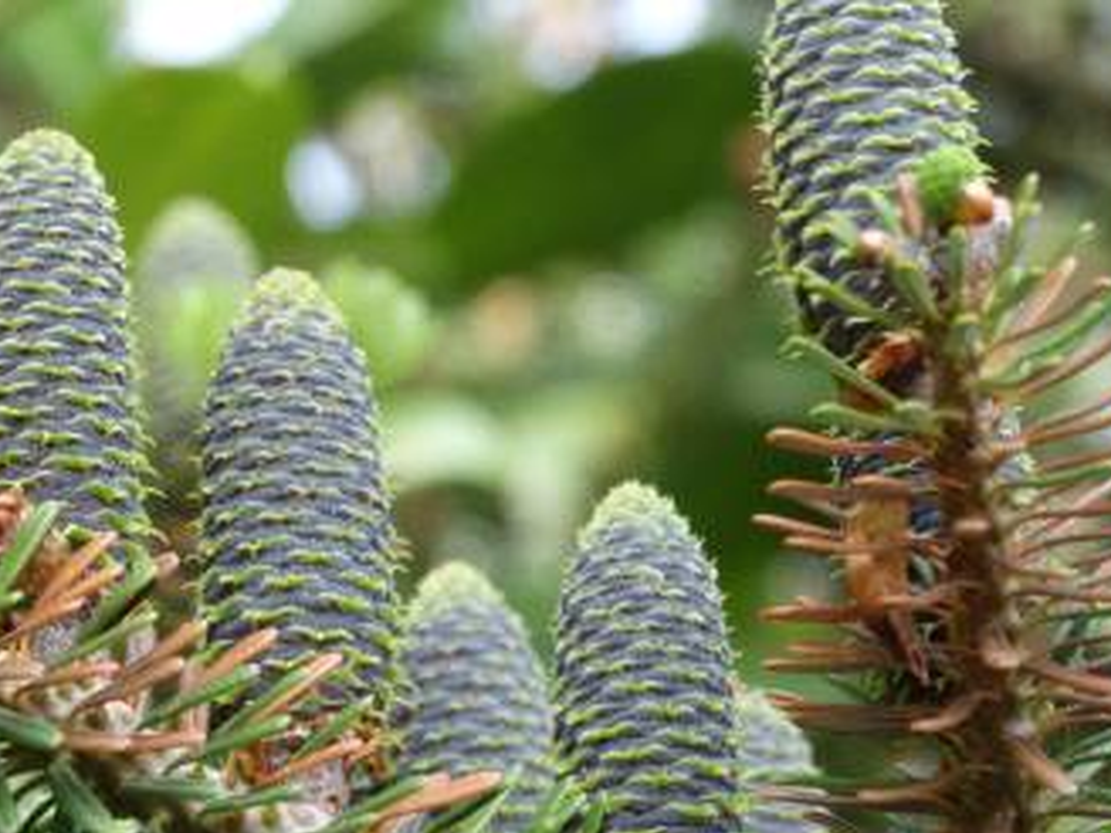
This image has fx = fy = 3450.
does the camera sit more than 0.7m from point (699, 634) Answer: Nope.
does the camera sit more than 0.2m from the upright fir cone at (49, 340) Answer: Yep.
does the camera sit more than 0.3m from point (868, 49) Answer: Yep.
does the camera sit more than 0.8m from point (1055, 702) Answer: Nope.
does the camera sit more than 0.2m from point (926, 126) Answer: Yep.
